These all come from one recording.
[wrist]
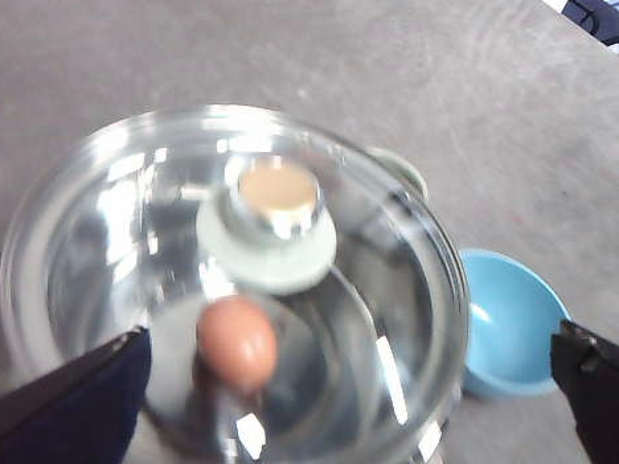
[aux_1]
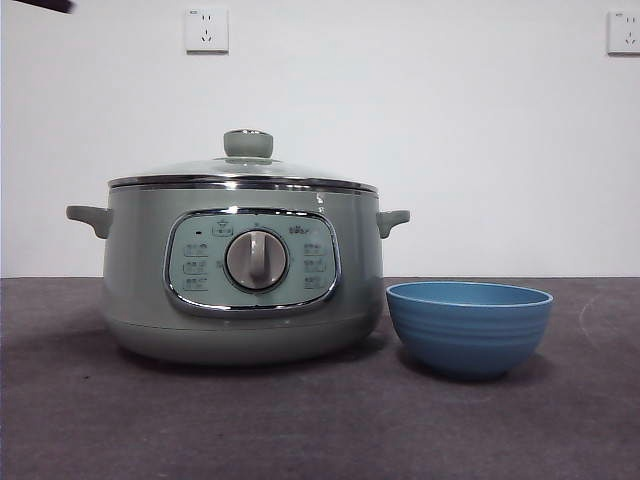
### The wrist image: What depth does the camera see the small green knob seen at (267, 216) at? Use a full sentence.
The depth at the small green knob seen at (267, 216) is 27.4 cm.

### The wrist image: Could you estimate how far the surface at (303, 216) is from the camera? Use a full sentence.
Seen from the camera, the surface at (303, 216) lies at a depth of 27.9 cm.

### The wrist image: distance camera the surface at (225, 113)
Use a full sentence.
The range from the camera to the surface at (225, 113) is 39.2 cm.

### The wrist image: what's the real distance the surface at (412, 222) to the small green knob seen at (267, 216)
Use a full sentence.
A straight line from the surface at (412, 222) to the small green knob seen at (267, 216) would be 13.5 cm long.

